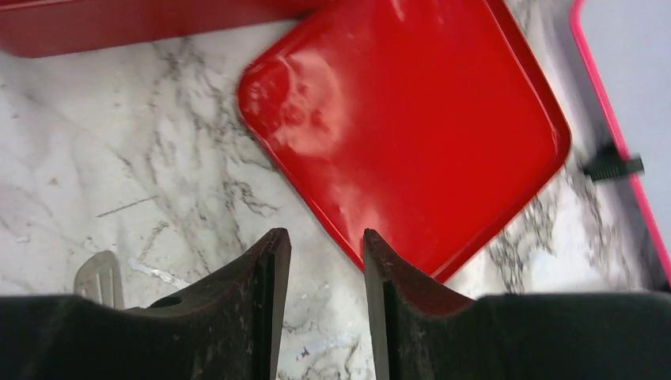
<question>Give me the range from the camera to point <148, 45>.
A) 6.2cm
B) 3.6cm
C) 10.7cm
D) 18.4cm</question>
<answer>D</answer>
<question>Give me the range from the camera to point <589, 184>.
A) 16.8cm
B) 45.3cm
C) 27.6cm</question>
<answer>C</answer>
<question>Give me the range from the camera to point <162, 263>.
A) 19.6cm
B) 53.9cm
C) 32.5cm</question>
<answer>A</answer>
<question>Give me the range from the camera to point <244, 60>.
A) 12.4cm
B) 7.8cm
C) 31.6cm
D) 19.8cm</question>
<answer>D</answer>
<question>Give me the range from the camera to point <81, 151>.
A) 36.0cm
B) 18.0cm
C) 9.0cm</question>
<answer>B</answer>
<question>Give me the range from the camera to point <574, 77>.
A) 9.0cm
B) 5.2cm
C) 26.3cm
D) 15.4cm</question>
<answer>C</answer>
